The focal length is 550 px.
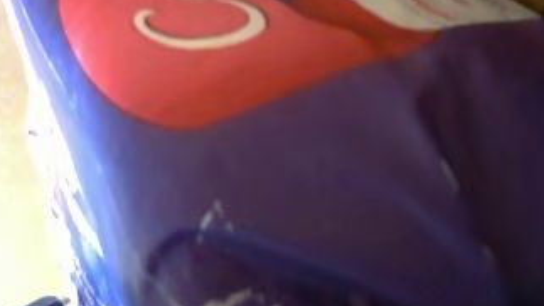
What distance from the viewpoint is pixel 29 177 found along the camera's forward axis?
696 mm

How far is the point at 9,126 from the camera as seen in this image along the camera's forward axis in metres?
0.607

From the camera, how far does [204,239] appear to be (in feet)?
0.175

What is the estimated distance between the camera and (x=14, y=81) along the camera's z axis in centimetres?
56.2
